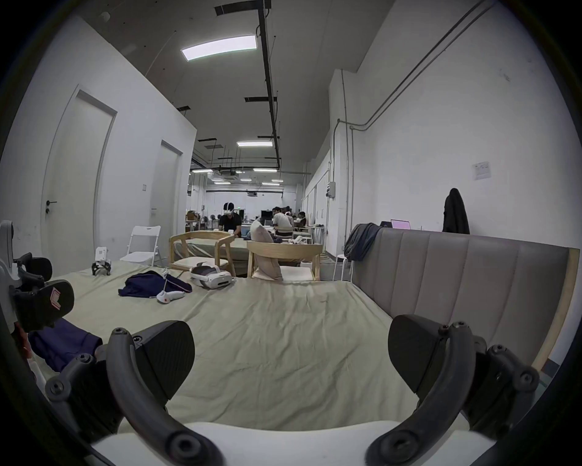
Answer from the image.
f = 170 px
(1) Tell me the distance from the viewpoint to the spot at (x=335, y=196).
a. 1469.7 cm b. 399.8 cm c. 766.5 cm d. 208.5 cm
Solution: b
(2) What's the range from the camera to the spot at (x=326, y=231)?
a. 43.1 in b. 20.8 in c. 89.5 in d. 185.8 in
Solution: d
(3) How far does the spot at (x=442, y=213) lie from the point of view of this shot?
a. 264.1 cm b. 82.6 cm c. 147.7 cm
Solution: c
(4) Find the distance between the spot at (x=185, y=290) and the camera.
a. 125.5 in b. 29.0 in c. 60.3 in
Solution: b
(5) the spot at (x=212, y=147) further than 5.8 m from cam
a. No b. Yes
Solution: b
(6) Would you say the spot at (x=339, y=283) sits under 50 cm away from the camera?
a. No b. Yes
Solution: a
